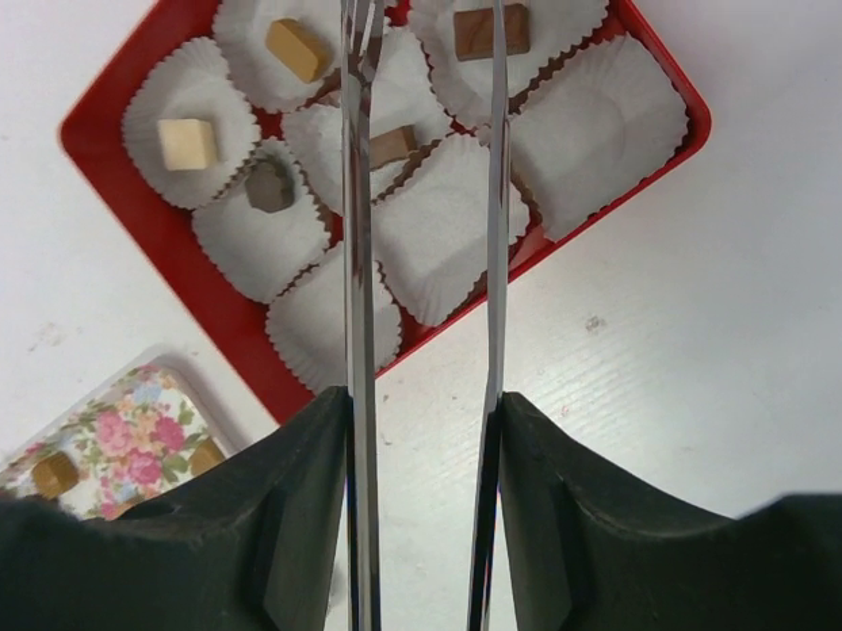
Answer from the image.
Reading the photo right to left like a line of Arabic text, do you come to the flower-patterned tray at (140, 443) after or before the photo's centre?
Answer:
after
Would the flower-patterned tray at (140, 443) be left of centre in a horizontally flipped copy of this image?
Answer:
no
